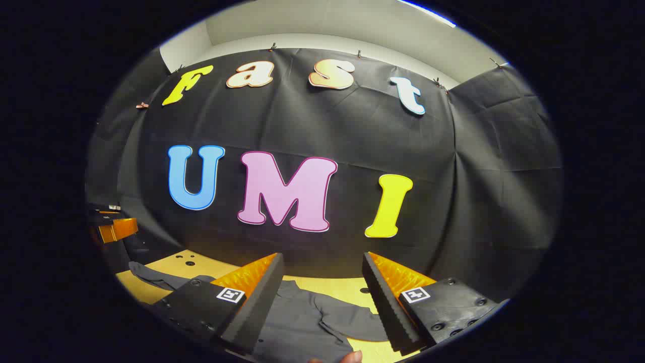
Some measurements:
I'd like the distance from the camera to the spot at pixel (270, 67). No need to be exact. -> ~53 cm
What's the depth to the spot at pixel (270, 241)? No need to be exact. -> ~60 cm
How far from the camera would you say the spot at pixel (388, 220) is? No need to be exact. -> ~64 cm
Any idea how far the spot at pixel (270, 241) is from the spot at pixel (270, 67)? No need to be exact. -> ~89 cm
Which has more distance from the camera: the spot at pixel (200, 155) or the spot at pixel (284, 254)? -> The spot at pixel (284, 254)
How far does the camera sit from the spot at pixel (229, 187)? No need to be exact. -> ~56 cm
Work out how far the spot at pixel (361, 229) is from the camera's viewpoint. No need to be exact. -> ~64 cm
